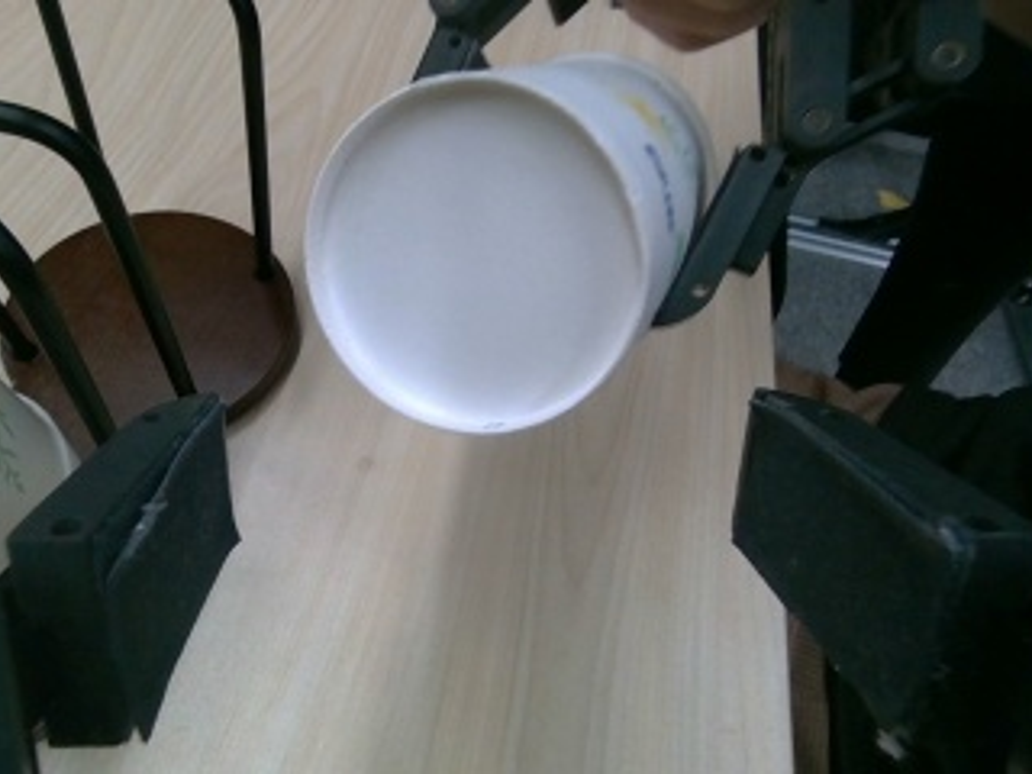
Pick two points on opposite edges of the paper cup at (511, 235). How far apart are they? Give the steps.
Real size ≈ 5.0 cm
Edge pixels: (488, 72), (539, 420)
Size in the image = √((539 - 488)² + (420 - 72)²) = 352 px
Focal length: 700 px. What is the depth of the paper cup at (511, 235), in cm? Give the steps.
Distance = focal length × real size / size in the image = 700 × 5.0 / 352 = 9.9 cm
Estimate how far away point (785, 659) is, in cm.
22.4
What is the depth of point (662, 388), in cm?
28.0
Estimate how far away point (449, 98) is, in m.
0.10
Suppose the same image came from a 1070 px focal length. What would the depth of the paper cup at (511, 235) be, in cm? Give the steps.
Distance = focal length × real size / size in the image = 1070 × 5.0 / 352 = 15.2 cm
